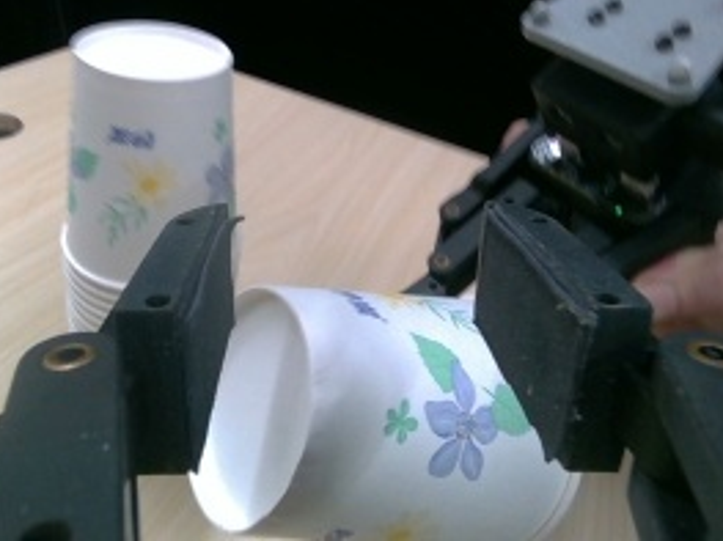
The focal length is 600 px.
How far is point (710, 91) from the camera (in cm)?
16.1
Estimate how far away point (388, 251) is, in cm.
43.1
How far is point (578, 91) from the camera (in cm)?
17.5
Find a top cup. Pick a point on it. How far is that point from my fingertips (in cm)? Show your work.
Where the fingertips would meet: at (354, 245), depth ≈ 11.2 cm
Top cup: at (152, 130), depth ≈ 19.1 cm
Forward = object depth - fingertip depth = 19.1 - 11.2 = 7.9 cm
Right of the fingertips ≈ -5.7 cm
Down from the fingertips ≈ -3.2 cm
Total distance = √(forward² + right² + down²) = √(7.9² + (-5.7)² + (-3.2)²) = 10.3 cm
